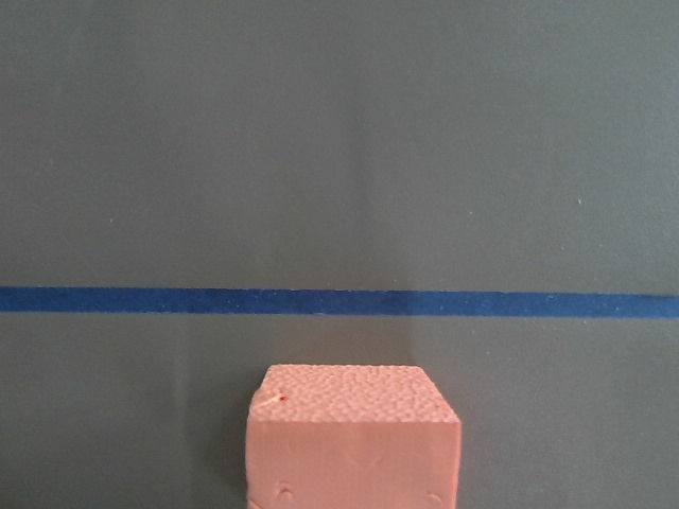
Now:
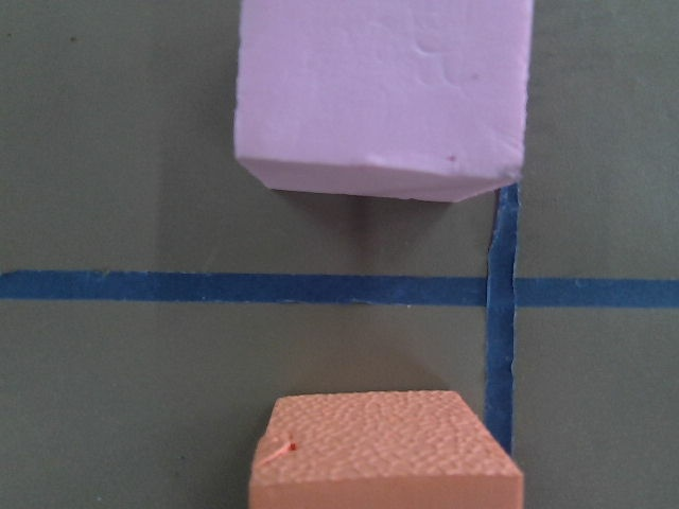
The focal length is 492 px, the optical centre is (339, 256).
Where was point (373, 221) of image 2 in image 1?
out of view
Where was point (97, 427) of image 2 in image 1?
out of view
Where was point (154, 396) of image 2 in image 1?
out of view
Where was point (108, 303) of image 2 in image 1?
out of view
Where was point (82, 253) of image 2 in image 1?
out of view
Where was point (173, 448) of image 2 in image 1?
out of view
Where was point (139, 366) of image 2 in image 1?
out of view
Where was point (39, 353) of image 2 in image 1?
out of view
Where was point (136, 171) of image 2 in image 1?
out of view
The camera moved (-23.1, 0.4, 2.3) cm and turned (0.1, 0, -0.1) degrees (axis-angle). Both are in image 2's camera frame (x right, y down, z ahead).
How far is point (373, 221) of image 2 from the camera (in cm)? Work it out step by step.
Match in image 1: out of view, so can't triangulate
Depth ≈ 16.4 cm
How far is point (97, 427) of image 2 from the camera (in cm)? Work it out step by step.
Match in image 1: out of view, so can't triangulate
Depth ≈ 16.3 cm
